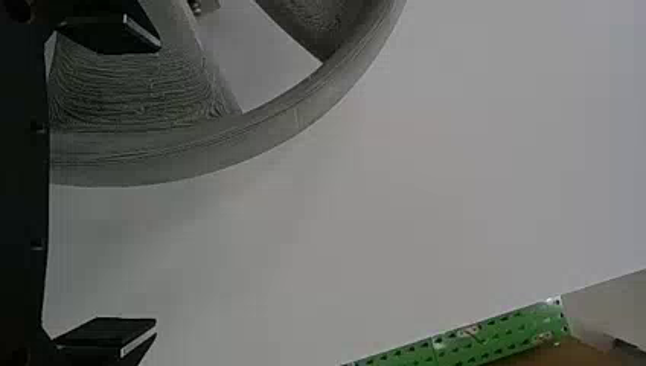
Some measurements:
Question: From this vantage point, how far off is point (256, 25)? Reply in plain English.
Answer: Roughly 9.6 inches.

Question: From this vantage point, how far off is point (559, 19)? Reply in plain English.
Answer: Roughly 10.2 inches.

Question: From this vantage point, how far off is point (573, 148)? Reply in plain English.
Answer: Roughly 10.1 inches.

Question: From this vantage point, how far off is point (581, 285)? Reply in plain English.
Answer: Roughly 9.9 inches.

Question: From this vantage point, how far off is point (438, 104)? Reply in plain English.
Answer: Roughly 9.8 inches.

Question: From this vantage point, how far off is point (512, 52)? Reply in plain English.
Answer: Roughly 10.0 inches.

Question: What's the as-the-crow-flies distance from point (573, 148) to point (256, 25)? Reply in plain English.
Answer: That's roughly 10.3 inches.

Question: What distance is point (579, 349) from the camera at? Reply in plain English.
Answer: The depth is 43.4 inches.

